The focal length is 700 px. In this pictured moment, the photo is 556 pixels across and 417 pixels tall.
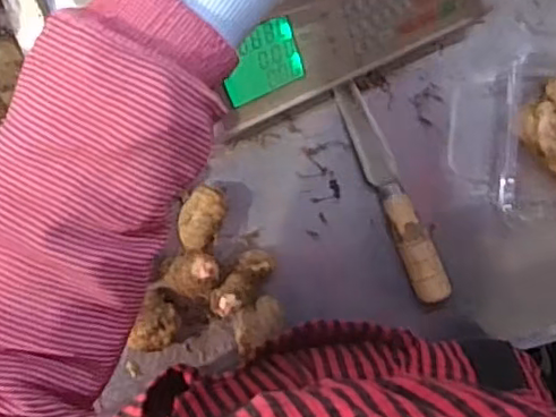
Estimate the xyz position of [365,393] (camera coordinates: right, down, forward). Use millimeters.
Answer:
(38, 82, 310)

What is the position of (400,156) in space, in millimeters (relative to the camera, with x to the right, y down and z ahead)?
(95, -40, 548)

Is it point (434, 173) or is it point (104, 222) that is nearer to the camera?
point (104, 222)

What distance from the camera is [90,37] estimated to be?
0.274 meters

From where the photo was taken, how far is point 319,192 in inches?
21.67

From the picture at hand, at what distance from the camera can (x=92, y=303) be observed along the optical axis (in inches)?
11.47

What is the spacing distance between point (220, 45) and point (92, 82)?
0.189 ft

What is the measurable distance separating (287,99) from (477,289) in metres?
0.224

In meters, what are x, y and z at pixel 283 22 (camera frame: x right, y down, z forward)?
(0.004, -0.127, 0.476)

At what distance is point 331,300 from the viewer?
558 millimetres

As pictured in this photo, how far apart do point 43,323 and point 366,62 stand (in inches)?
12.82

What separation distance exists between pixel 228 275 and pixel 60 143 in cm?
26.3

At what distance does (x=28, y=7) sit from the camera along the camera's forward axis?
47.6 centimetres

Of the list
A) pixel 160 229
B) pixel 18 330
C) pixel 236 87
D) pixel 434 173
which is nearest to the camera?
pixel 18 330

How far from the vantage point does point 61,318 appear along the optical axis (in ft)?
0.935

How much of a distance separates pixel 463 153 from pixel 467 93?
0.047m

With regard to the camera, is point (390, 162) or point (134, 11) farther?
point (390, 162)

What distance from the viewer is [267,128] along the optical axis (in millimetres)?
540

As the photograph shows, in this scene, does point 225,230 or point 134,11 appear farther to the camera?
point 225,230

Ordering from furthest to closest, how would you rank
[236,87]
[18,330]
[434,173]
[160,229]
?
[434,173]
[236,87]
[160,229]
[18,330]

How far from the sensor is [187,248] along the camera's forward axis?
0.523 metres

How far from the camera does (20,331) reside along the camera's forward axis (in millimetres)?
279

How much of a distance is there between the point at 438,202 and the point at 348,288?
9.8cm
